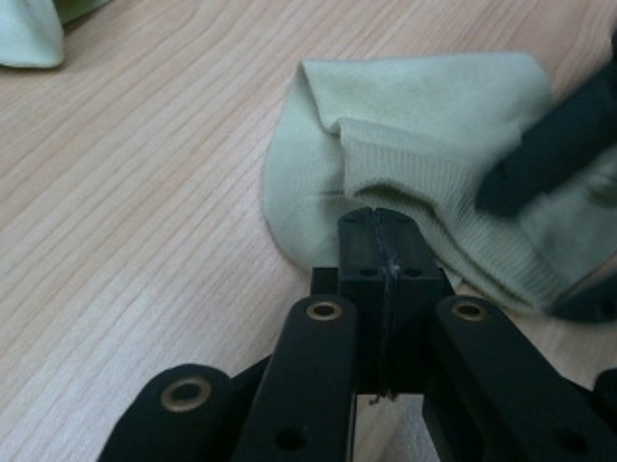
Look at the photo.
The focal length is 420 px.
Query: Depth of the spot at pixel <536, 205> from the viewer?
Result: Looking through the camera, the spot at pixel <536, 205> is about 10.9 cm away.
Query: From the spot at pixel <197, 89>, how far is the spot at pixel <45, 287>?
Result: Straight-line distance, the spot at pixel <197, 89> to the spot at pixel <45, 287>: 8.4 cm.
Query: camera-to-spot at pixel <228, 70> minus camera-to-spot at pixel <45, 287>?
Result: The extra depth of the spot at pixel <228, 70> over the spot at pixel <45, 287> is 4.0 cm.
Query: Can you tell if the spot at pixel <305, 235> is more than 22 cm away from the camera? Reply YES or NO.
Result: NO.
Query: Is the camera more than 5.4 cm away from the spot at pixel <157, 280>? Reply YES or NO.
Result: YES.
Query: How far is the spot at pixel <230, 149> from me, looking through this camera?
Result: The spot at pixel <230, 149> sits 14.3 cm from the camera.
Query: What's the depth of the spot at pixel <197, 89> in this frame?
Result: The photo places the spot at pixel <197, 89> at a depth of 15.7 cm.
